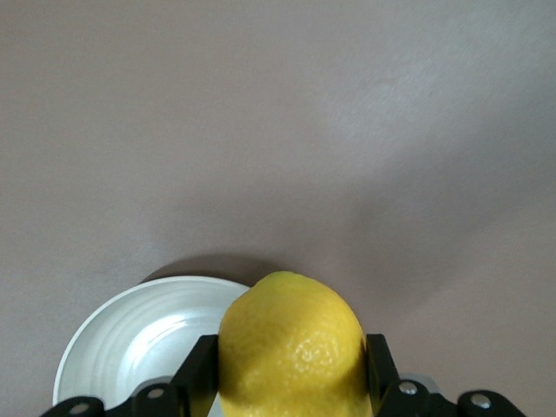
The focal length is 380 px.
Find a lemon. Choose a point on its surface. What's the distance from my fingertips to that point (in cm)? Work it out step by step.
Where the fingertips would meet: pixel (292, 348), depth ≈ 16.4 cm
Lemon: pixel (292, 370), depth ≈ 12.9 cm
Forward = object depth - fingertip depth = 12.9 - 16.4 = -3.5 cm
Right of the fingertips ≈ 0.2 cm
Down from the fingertips ≈ -0.5 cm
Distance = √(forward² + right² + down²) = √((-3.5)² + 0.2² + (-0.5)²) = 3.5 cm
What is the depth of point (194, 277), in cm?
24.0
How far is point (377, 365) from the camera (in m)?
0.130
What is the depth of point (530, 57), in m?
0.244
